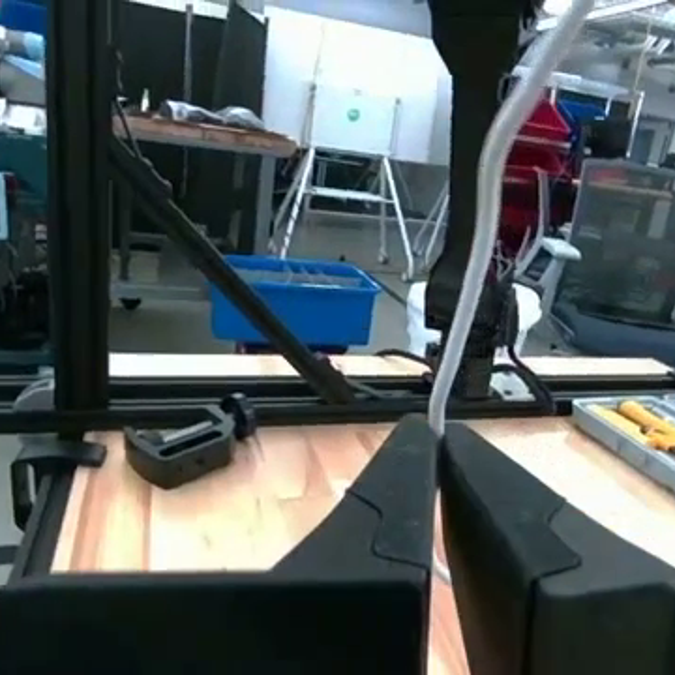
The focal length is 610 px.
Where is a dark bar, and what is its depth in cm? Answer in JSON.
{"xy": [70, 250], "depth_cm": 44.5}
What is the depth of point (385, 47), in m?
4.566
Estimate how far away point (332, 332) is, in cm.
201.2
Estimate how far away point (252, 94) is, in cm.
394.7
